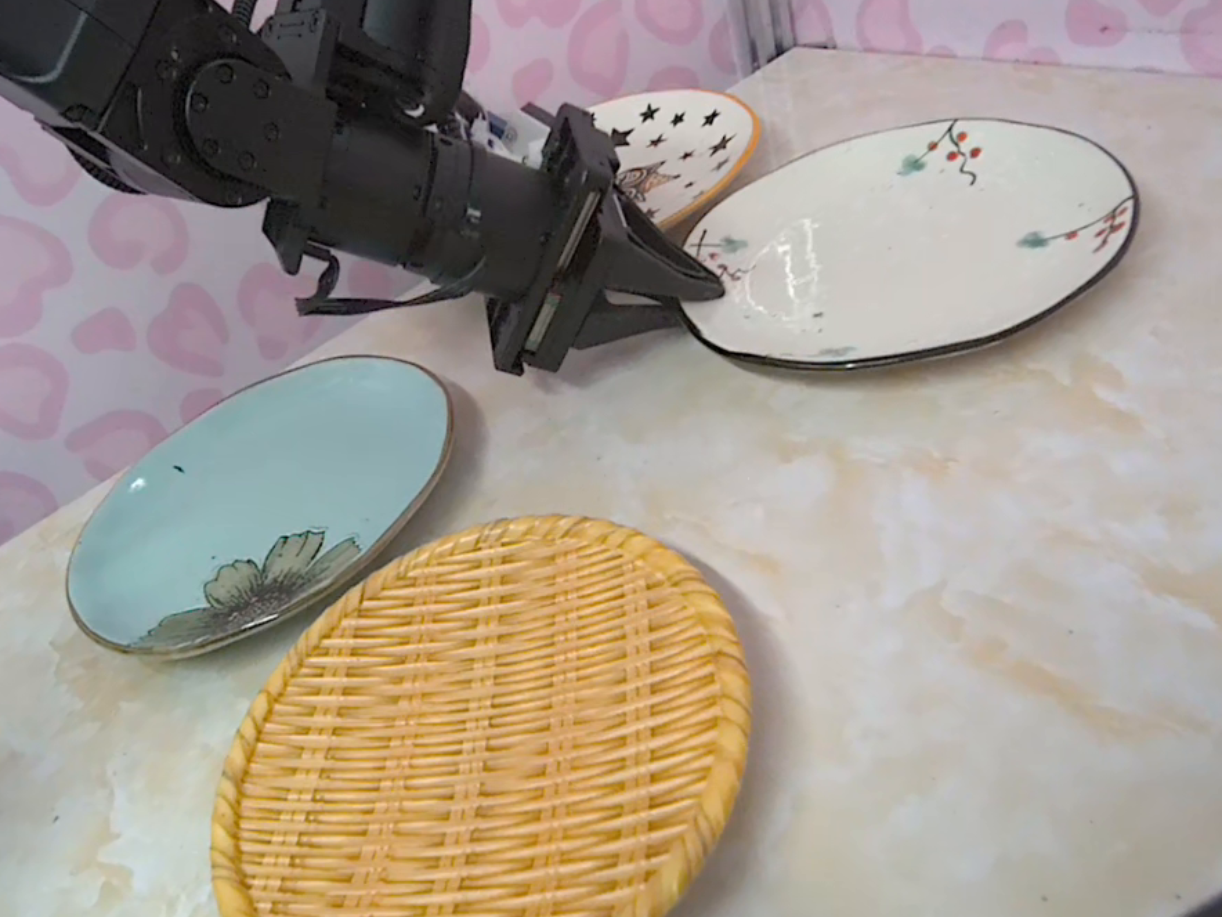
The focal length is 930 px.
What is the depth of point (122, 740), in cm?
38.1
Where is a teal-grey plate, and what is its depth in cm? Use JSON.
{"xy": [261, 509], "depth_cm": 45.9}
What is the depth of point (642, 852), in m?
0.250
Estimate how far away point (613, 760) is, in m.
0.283
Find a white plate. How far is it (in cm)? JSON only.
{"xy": [897, 249], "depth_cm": 45.0}
